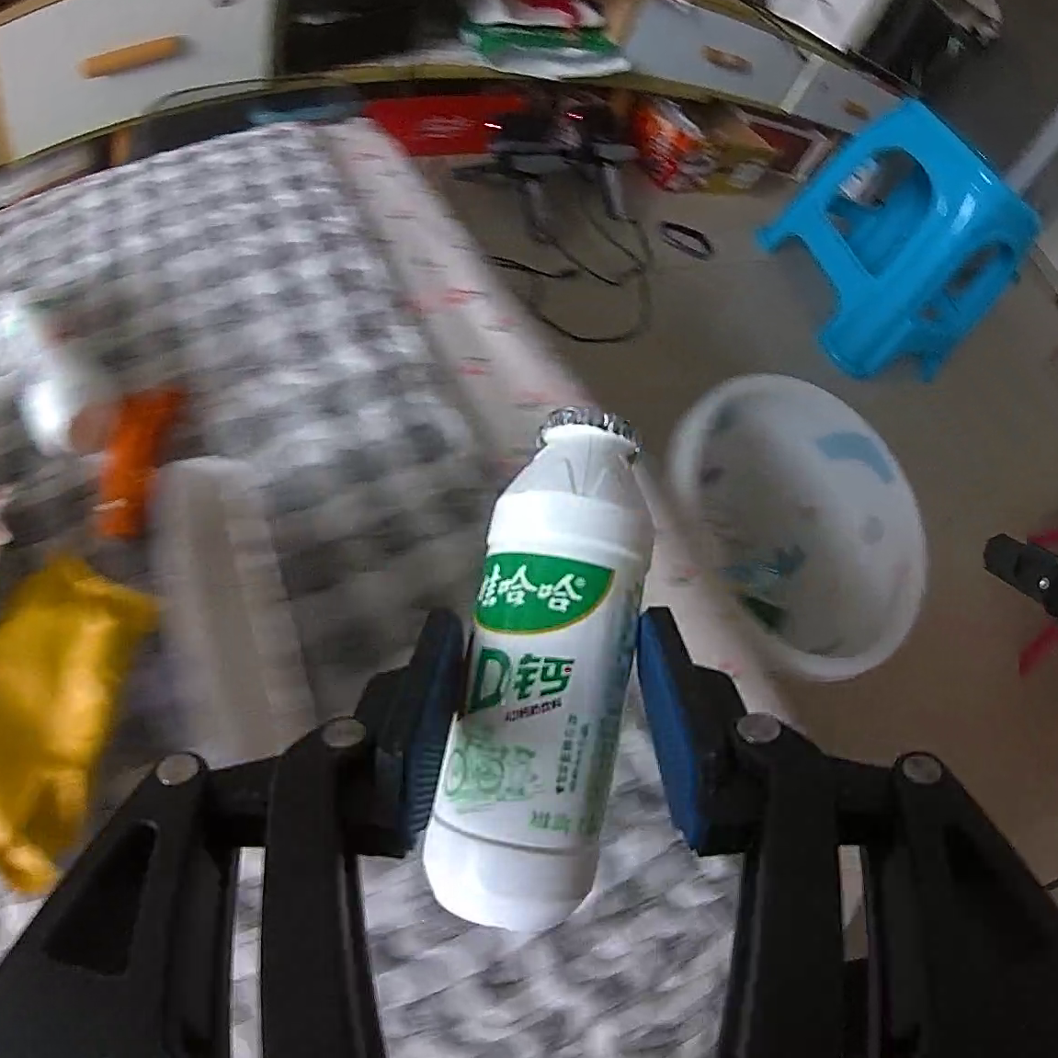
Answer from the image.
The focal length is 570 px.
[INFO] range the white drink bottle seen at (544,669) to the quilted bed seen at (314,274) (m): 0.243
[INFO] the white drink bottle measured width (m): 0.032
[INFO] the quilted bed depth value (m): 0.259
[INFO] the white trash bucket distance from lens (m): 0.364
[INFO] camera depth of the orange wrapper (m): 0.178
